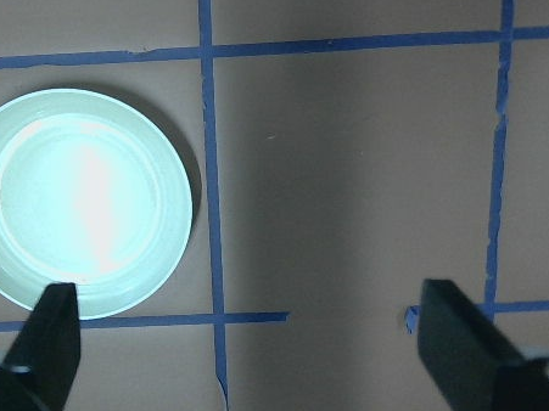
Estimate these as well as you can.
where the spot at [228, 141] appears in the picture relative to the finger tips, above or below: above
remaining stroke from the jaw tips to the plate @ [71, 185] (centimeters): 31.4
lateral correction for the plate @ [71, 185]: left
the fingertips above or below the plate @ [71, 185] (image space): below
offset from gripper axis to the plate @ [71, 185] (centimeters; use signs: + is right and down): (-13.3, 5.0)
